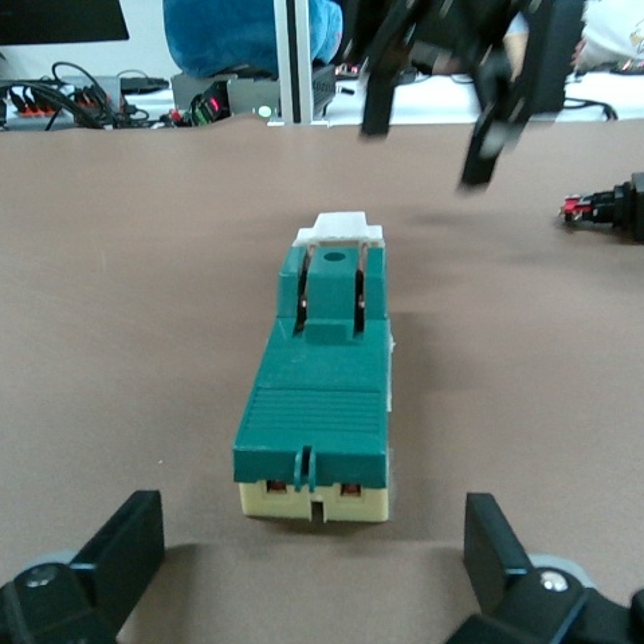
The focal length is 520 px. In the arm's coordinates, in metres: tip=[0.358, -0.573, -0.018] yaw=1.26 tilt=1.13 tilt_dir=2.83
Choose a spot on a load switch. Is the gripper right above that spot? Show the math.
Load switch: at (321, 389)
Going straight down, the gripper lands at: (312, 524)
Gap right in the image ≈ 0.004 m
Gap up in the image ≈ 0.020 m
Image right, in the arm's axes = (cos(yaw), sin(yaw)) = (cos(1.26), sin(1.26)) = (0.306, 0.952)
Image up, in the arm's axes = (-sin(yaw), cos(yaw)) = (-0.952, 0.306)
Move = gap right * image right + gap up * image up = 0.004 * (0.306, 0.952) + 0.020 * (-0.952, 0.306) = (-0.018, 0.010) m
Goal = tip + move = (0.358, -0.573) + (-0.018, 0.010) = (0.340, -0.563) m
Distance to move = sqrt((-0.018)^2 + 0.010^2) = 0.021 m
Lined up (within 0.02 m)? 0.021 >= 0.02, so no
